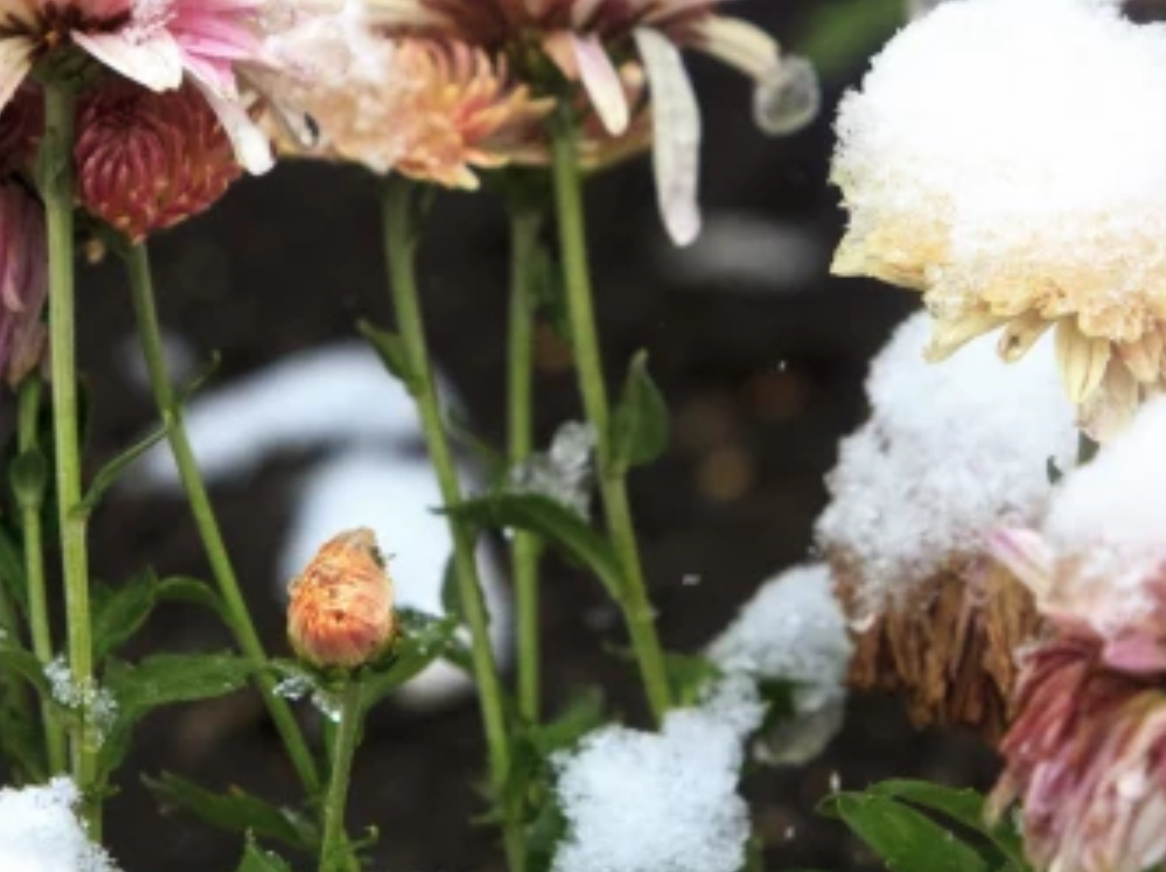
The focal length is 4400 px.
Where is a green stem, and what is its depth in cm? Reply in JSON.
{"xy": [68, 439], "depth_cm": 52.5}
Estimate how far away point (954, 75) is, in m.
0.526
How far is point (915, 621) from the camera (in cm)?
58.0
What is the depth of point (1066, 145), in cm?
51.4
